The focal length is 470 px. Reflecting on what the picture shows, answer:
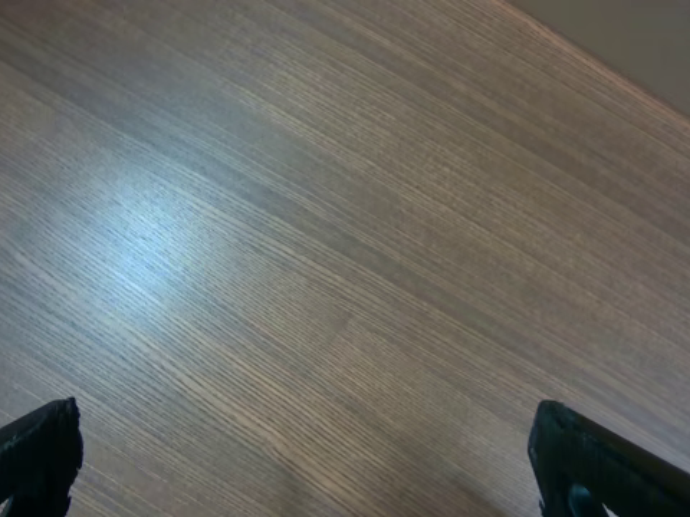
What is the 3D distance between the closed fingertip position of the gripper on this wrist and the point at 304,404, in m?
0.206

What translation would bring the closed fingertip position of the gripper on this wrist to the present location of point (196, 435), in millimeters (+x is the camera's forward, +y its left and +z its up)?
(182, 82, -74)

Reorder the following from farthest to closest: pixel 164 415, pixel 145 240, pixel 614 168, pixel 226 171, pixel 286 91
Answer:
pixel 614 168 > pixel 286 91 > pixel 226 171 > pixel 145 240 > pixel 164 415

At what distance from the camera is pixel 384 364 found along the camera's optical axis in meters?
0.306

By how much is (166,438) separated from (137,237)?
0.128 metres

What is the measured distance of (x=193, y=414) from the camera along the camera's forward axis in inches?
10.99

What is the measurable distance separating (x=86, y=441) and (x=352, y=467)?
161mm

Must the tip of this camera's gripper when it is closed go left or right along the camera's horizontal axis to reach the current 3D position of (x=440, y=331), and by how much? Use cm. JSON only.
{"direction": "right", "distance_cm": 7.1}

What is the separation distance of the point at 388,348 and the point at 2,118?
305 mm

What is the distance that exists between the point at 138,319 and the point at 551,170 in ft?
1.025

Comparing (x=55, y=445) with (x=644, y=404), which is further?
(x=644, y=404)

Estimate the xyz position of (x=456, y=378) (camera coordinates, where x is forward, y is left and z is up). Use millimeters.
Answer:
(311, -72, -79)

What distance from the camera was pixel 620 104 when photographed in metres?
0.386

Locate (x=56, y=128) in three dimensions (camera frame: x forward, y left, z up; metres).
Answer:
(0.305, 0.198, 0.090)

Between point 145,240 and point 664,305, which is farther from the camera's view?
point 664,305

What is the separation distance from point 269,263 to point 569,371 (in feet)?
0.707

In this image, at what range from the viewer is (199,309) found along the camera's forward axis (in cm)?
29.4

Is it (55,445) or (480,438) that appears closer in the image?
(55,445)

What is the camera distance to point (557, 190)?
14.09 inches

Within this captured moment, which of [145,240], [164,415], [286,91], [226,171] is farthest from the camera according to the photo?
[286,91]

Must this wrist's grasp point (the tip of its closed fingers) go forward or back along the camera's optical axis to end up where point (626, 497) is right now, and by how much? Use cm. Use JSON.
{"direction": "back", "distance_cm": 2.4}

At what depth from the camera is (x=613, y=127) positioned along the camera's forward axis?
1.245 feet

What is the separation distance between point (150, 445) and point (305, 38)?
30.6 centimetres

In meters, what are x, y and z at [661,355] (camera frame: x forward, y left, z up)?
(0.340, -0.221, -0.068)

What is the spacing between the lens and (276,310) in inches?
11.89

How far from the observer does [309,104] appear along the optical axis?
0.341 metres

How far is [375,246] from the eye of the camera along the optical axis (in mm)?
324
